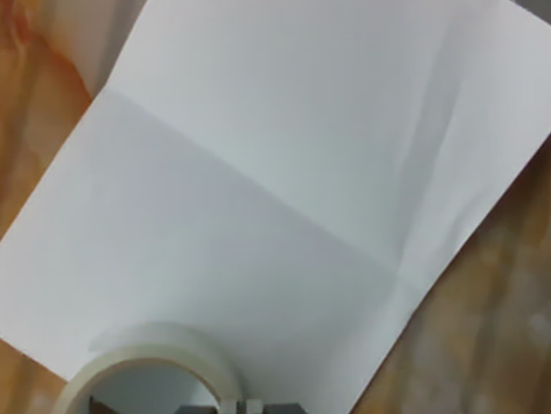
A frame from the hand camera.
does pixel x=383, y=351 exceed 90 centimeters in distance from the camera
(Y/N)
N.
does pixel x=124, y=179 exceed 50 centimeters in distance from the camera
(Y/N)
N.
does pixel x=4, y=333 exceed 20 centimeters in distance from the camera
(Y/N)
Y.
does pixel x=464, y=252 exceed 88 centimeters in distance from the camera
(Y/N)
N.
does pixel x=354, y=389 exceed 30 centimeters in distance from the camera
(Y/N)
Y.
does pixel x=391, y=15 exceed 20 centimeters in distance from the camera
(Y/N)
Y.
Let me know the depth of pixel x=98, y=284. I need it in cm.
40.1 centimeters.
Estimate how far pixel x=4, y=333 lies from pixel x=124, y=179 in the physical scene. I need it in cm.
I get 10.5 centimeters.
